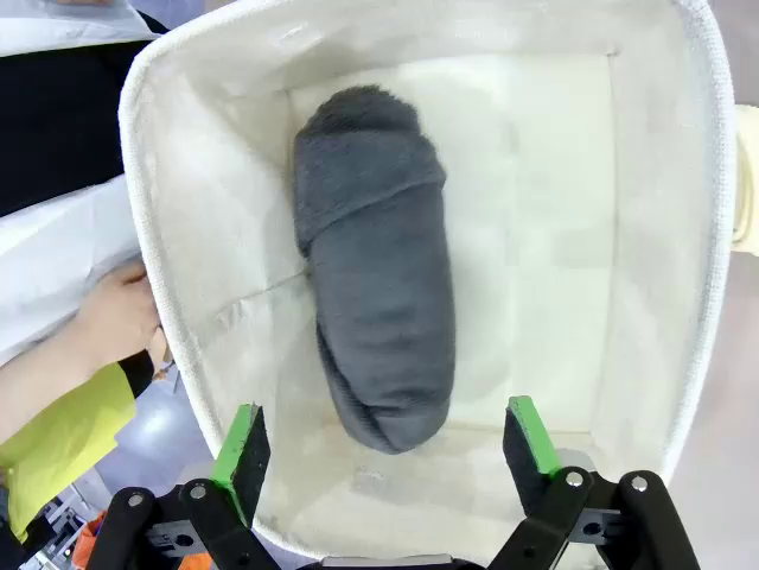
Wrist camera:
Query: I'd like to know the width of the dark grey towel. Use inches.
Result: 2.9 inches
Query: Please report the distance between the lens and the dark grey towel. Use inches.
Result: 8.5 inches
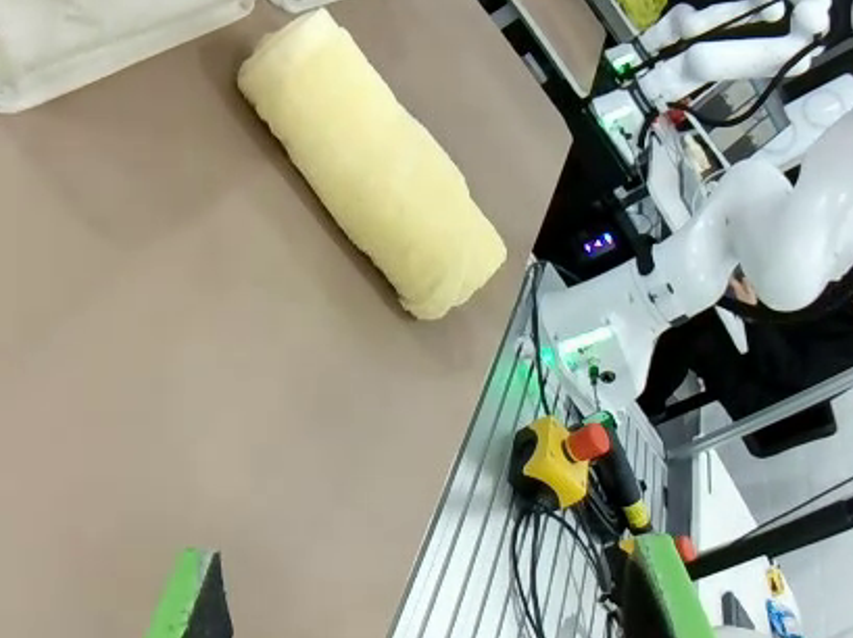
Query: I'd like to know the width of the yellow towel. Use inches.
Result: 3.2 inches
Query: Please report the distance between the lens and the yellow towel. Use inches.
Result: 18.0 inches
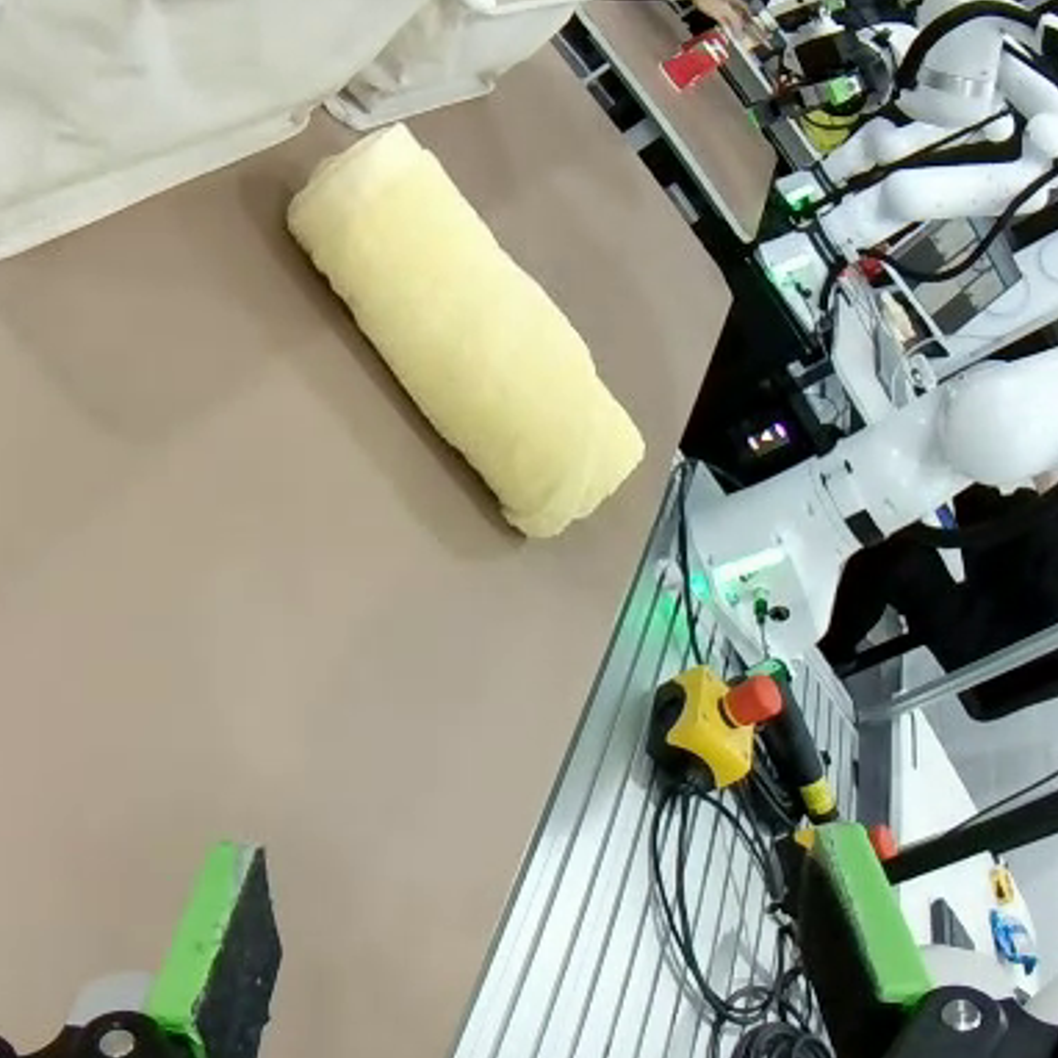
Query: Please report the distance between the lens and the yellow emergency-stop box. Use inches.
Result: 31.6 inches
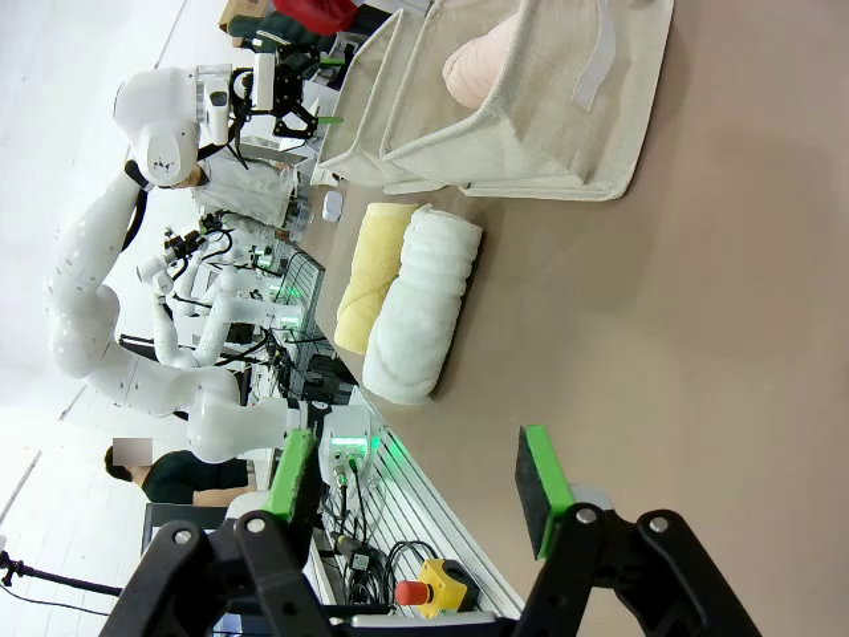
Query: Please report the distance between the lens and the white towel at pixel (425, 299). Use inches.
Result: 19.2 inches
